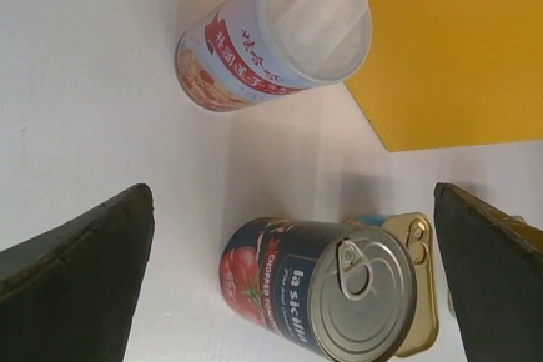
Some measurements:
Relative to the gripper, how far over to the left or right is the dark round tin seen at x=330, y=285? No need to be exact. right: 2 centimeters
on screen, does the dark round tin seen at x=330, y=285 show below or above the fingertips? below
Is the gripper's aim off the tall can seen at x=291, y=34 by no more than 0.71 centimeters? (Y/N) N
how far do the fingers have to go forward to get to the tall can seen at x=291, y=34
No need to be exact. ~10 centimeters
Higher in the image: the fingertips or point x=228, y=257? the fingertips
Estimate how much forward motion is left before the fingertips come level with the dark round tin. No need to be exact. ~2 centimeters
